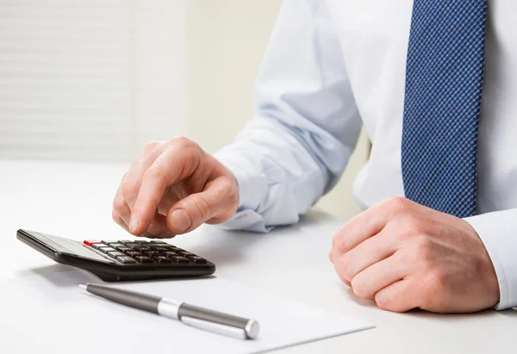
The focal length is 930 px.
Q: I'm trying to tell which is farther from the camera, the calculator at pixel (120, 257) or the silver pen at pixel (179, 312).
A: the calculator
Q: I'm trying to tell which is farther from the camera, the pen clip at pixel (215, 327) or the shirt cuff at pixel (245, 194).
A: the shirt cuff
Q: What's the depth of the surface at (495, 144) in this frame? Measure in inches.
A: 32.6 inches
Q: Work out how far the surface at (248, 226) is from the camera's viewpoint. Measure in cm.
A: 92.2 centimeters
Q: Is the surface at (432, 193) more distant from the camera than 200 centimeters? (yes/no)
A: no
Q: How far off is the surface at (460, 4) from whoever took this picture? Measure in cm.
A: 78.3 centimeters
